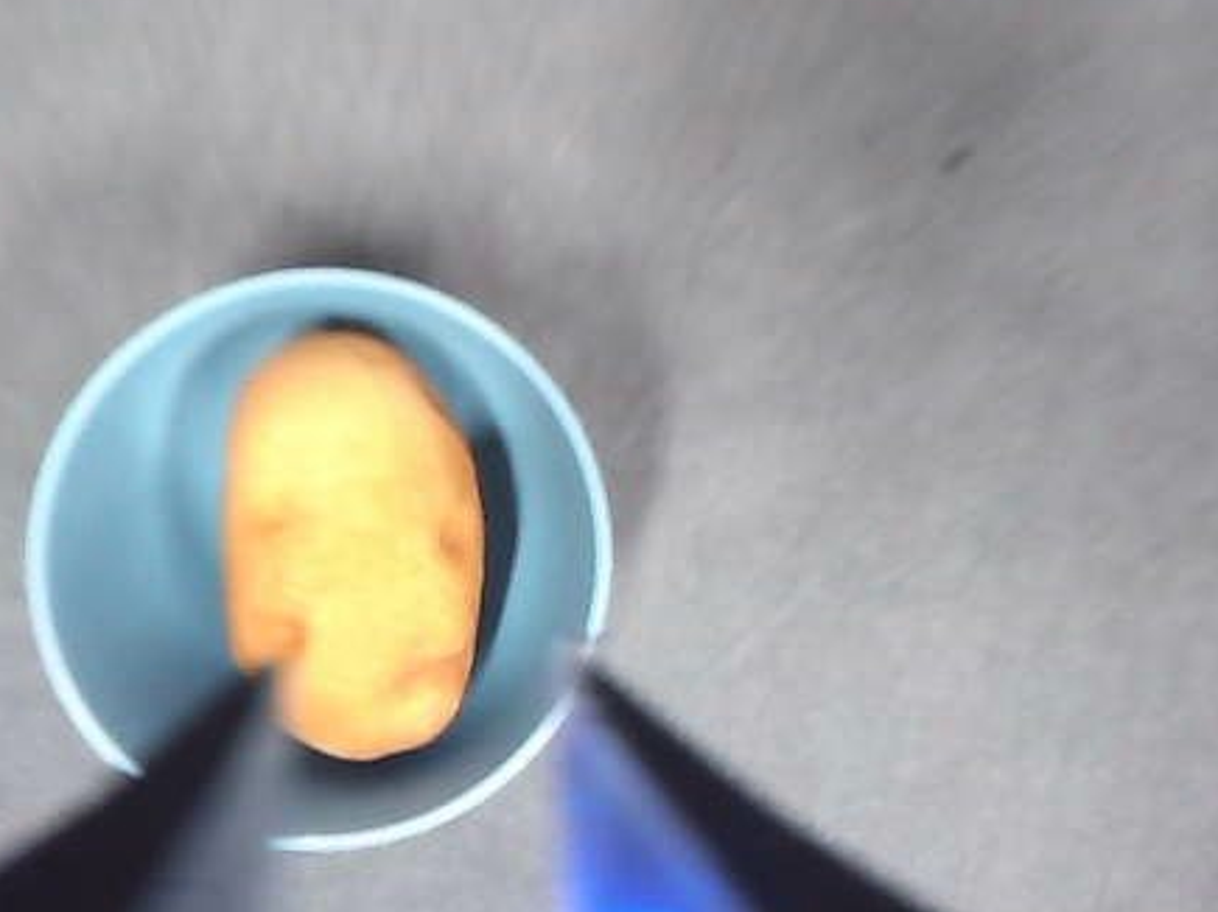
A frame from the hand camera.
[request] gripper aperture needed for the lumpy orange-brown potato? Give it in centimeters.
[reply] 5.4
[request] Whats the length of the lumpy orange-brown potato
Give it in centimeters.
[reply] 9.0
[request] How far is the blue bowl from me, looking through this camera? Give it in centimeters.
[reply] 28.1
